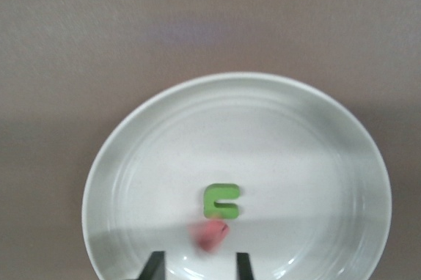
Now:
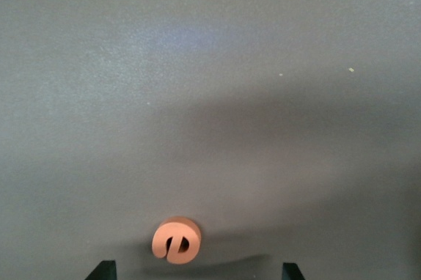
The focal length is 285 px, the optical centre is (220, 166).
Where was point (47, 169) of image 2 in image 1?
out of view
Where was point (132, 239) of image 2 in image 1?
out of view
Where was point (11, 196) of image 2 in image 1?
out of view
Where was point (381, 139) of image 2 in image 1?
[27, 96]
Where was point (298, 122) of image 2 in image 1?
out of view
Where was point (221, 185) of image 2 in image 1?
out of view
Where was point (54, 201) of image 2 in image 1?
out of view
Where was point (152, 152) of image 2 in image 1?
out of view
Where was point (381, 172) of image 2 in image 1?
[31, 124]
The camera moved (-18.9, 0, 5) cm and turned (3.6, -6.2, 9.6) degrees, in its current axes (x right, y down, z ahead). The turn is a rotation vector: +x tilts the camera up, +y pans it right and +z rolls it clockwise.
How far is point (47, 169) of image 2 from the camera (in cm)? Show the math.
Match in image 1: out of view, so can't triangulate
Estimated depth ≈ 15.3 cm
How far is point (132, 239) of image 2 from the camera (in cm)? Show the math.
Match in image 1: out of view, so can't triangulate
Estimated depth ≈ 16.1 cm
